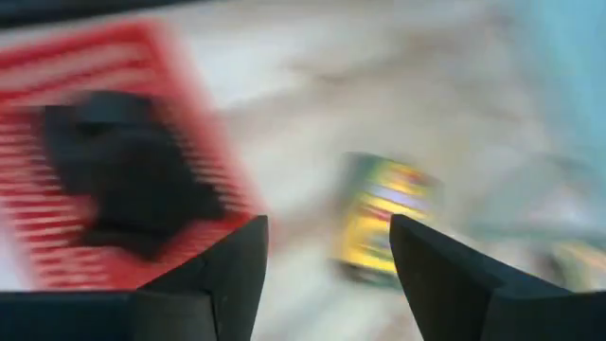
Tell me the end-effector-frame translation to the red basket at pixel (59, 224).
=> Left 16.0 centimeters; down 3.7 centimeters; forward 6.6 centimeters
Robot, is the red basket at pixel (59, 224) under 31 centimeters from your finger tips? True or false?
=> True
